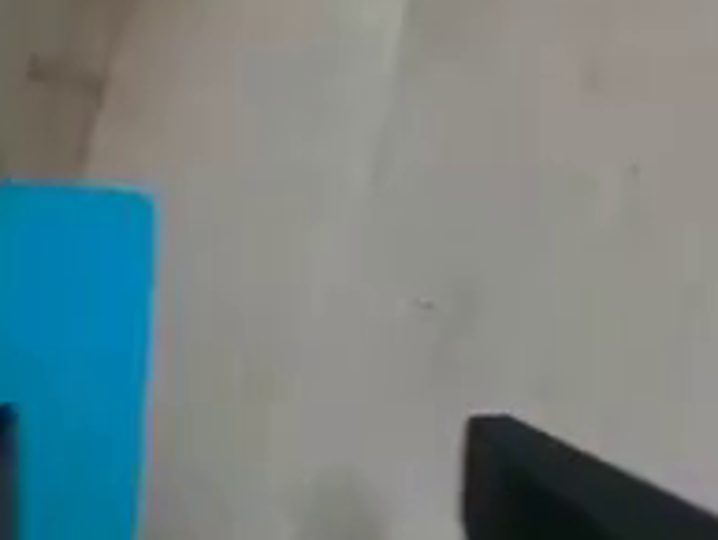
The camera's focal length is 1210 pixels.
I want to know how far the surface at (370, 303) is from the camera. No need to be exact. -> 6 inches
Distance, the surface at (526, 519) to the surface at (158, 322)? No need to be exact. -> 2 inches
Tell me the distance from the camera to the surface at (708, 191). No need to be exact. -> 6 inches
